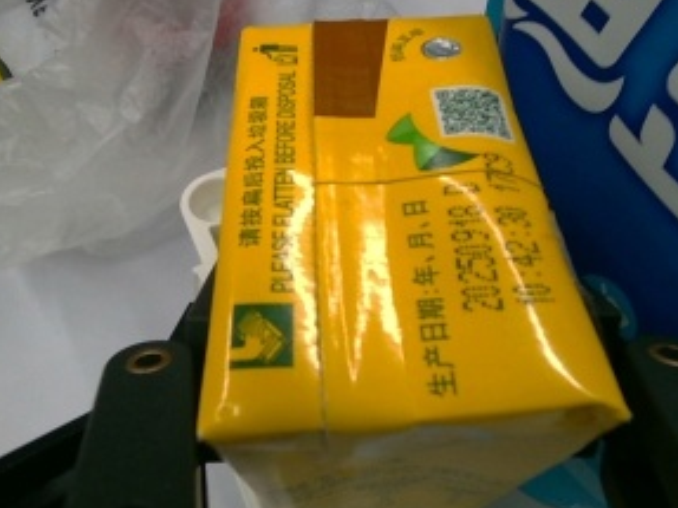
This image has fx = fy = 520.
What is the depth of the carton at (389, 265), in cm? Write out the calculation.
Actual span ≈ 4.9 cm
Edges: (218, 265), (568, 265)
Apparent span = 568 − 218 = 350 px
Distance from the camera = focal length × actual span ÷ apparent span = 520 × 4.9 ÷ 350 = 7.3 cm
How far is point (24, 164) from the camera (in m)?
0.158
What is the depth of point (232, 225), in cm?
7.8
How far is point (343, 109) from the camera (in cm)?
8.9
